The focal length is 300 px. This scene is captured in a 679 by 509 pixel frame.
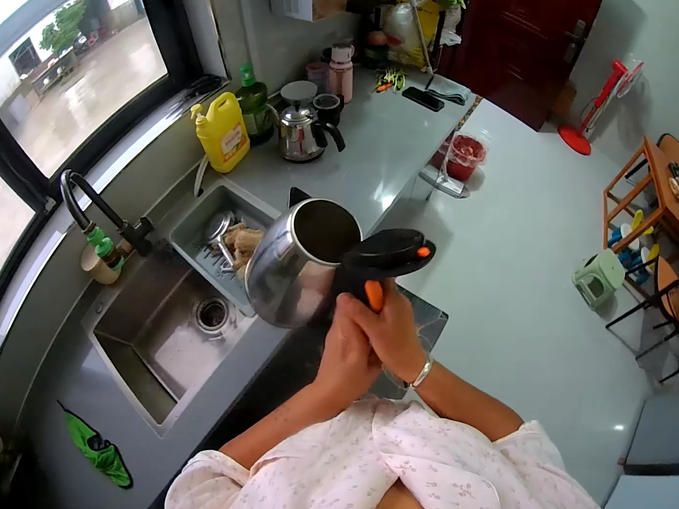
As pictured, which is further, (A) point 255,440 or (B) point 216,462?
(A) point 255,440

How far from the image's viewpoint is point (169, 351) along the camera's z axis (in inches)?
30.83

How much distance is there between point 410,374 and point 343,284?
13.2cm

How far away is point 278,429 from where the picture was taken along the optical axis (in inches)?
12.50

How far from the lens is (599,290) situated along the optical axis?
4.589 ft

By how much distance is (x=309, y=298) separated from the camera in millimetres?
429

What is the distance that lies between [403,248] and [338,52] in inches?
35.10

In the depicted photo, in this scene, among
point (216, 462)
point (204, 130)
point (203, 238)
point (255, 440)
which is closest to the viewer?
point (216, 462)

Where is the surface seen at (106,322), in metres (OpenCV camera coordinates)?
(-0.692, 0.196, 0.672)

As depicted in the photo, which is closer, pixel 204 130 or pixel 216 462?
pixel 216 462

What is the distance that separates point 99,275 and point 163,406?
433 millimetres

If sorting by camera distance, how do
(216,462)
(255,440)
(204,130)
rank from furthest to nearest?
(204,130) → (255,440) → (216,462)

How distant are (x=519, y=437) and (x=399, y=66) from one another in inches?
52.28

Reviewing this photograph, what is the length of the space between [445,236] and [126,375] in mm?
1711

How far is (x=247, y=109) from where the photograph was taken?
0.82 metres

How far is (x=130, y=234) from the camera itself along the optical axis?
65.8cm

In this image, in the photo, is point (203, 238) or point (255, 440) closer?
point (255, 440)

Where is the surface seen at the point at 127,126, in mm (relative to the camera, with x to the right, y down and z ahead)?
(-664, -401, 696)

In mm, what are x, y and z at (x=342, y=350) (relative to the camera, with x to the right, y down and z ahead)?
(3, 113, 340)

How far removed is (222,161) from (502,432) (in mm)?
917

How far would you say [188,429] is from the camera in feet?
1.74

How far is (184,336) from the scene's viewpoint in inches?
32.39

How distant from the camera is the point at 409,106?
1.28m
